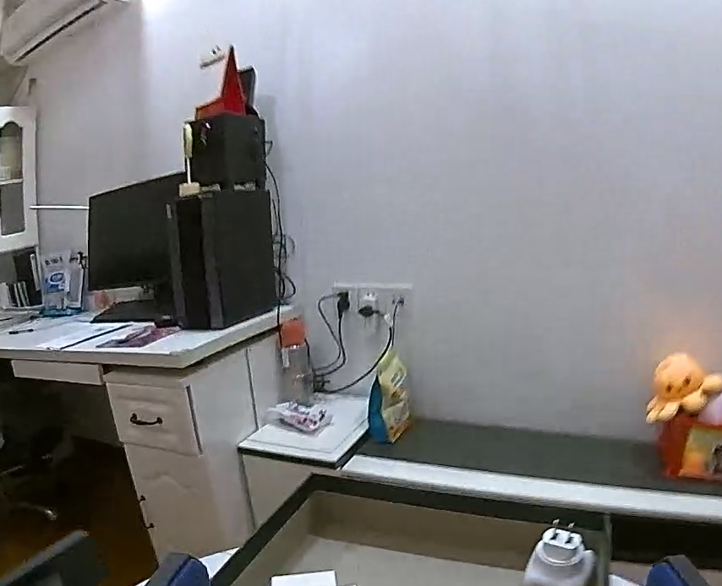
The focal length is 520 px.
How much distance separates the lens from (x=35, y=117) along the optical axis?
204.1 centimetres

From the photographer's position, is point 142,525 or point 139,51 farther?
point 139,51

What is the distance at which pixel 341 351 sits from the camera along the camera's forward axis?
1.522 m

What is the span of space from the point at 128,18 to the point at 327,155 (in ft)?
3.836

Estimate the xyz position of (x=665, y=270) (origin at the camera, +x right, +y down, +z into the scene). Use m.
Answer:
(0.747, -0.090, 1.144)

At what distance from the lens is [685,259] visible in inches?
44.11

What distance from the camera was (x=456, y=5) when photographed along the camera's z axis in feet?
4.165

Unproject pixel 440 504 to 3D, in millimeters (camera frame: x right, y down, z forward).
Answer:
(66, 180, 415)

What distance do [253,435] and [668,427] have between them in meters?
1.049

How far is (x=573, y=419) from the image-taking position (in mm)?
1285

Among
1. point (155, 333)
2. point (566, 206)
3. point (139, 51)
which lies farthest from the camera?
point (139, 51)

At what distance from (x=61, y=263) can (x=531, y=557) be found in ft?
7.317

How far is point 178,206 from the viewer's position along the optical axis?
128.8 centimetres

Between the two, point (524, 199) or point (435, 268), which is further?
point (435, 268)

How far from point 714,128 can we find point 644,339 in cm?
59.2

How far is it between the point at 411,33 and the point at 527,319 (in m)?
0.860

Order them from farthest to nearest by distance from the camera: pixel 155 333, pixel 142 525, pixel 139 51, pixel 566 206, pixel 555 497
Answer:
1. pixel 139 51
2. pixel 142 525
3. pixel 155 333
4. pixel 566 206
5. pixel 555 497

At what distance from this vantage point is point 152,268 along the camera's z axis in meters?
1.593

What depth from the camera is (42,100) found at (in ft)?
6.633

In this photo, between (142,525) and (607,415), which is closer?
(607,415)

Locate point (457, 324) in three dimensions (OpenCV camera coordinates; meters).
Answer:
(0.259, 0.083, 1.386)

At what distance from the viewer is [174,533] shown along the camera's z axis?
1245mm

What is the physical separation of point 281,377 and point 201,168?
629mm
